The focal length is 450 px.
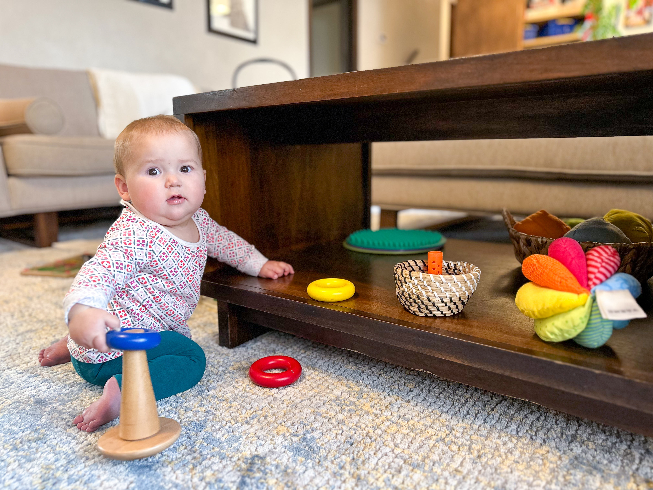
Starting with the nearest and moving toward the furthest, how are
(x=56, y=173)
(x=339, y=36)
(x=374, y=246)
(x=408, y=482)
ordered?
1. (x=408, y=482)
2. (x=374, y=246)
3. (x=56, y=173)
4. (x=339, y=36)

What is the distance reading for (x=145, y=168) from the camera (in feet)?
2.26

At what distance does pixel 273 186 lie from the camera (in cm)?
101

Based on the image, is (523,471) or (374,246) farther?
(374,246)

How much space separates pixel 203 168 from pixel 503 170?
3.43 feet

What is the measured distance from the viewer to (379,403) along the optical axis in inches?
25.7

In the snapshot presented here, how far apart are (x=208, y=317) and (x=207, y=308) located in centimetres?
7

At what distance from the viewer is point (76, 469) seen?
0.52 metres

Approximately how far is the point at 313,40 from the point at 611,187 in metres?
4.39

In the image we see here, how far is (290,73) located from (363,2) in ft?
3.88

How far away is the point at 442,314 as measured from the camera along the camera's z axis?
622mm

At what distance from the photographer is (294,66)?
12.6 ft

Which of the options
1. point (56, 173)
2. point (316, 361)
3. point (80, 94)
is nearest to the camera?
point (316, 361)

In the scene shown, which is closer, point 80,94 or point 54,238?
point 54,238

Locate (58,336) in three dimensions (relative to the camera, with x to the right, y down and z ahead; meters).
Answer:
(-0.54, 0.18, 0.92)

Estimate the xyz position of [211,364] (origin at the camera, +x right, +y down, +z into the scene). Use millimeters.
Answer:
(-200, 208, 789)

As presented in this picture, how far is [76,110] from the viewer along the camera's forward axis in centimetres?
225

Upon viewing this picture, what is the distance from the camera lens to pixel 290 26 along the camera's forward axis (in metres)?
3.78

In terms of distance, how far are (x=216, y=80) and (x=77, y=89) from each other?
3.97ft

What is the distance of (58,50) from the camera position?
2.43 metres

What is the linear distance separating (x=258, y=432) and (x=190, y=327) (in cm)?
44

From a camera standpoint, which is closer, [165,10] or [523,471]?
[523,471]

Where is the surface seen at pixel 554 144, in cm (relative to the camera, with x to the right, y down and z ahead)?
(69, -31, 137)
